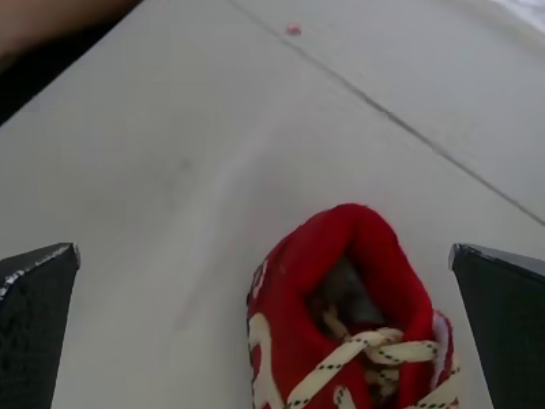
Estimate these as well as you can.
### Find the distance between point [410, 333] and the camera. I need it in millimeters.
It's 174 millimeters away.

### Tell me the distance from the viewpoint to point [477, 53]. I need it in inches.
It's roughly 12.3 inches from the lens.

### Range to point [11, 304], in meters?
Close to 0.068 meters.

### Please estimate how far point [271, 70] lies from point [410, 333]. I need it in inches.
Roughly 6.3 inches.

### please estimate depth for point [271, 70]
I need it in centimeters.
The depth is 28.0 centimeters.

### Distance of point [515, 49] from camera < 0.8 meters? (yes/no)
Yes.

